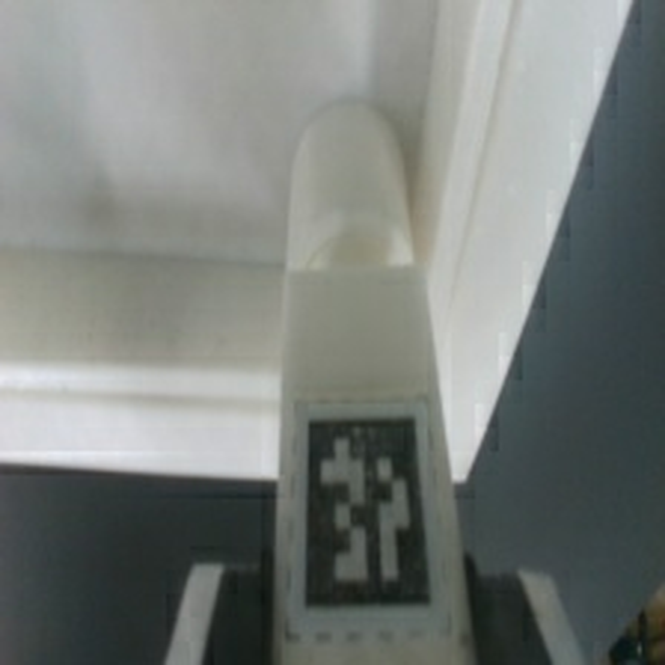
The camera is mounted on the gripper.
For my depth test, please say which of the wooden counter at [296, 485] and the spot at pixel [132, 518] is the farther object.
The camera can't see the wooden counter from here.
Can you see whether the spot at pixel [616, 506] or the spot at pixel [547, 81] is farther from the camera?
The spot at pixel [616, 506] is the more distant one.
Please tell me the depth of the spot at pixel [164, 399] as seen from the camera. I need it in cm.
13.3 cm from the camera.
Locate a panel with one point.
[149, 298]
